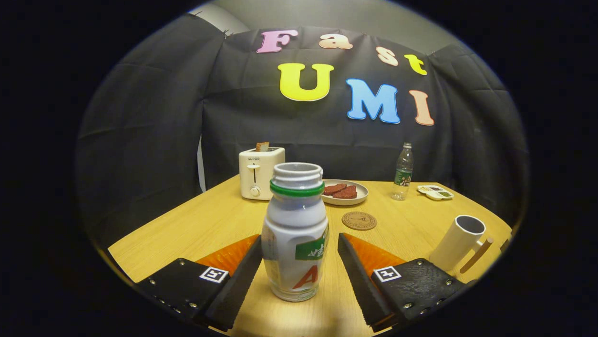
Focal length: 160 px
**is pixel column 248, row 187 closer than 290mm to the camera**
No

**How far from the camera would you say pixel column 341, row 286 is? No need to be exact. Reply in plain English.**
From the lens, pixel column 341, row 286 is about 163mm away.

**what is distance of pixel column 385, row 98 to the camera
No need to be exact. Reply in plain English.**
The camera sees pixel column 385, row 98 at a depth of 728mm.

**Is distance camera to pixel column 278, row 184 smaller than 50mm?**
No

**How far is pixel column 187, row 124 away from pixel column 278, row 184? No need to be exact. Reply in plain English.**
Measured point to point, pixel column 187, row 124 and pixel column 278, row 184 are 850mm apart.

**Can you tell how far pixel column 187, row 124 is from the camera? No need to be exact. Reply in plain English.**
In this image, the depth of pixel column 187, row 124 is roughly 649mm.

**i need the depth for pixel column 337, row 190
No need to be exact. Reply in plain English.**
In camera coordinates, pixel column 337, row 190 has a depth of 533mm.

